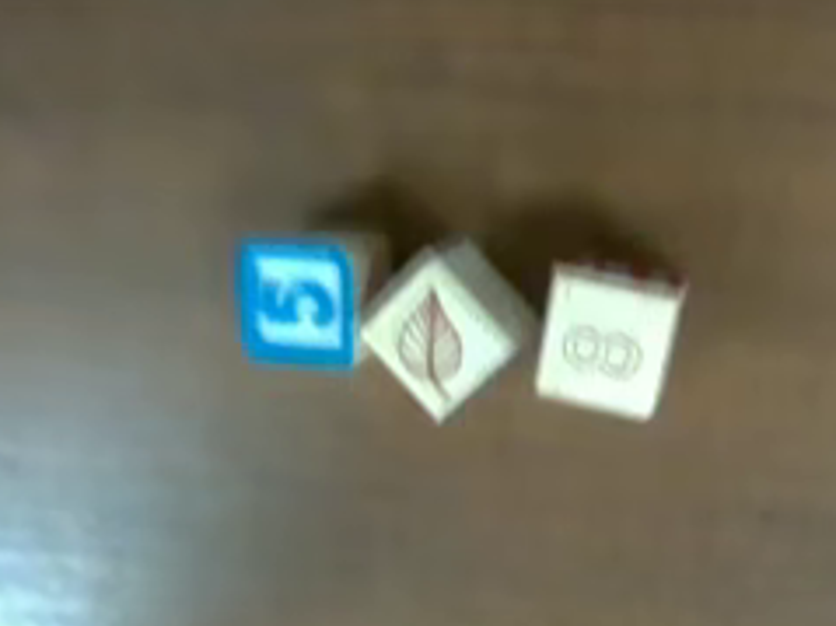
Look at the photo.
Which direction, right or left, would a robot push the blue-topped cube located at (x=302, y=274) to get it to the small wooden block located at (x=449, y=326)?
Right.
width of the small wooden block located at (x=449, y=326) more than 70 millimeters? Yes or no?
No.
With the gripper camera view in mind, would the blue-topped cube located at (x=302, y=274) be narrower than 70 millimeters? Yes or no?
Yes.
